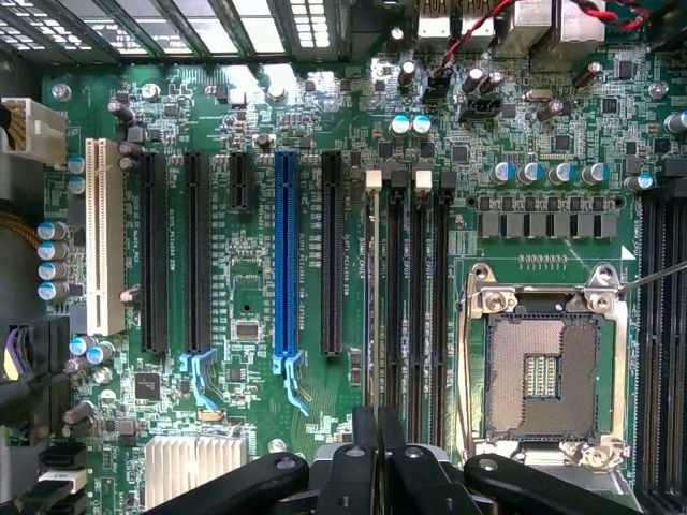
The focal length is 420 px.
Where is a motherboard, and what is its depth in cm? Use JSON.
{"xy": [304, 244], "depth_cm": 19.5}
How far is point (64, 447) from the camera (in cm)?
19.6
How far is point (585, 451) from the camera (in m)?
0.190
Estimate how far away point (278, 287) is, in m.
0.188
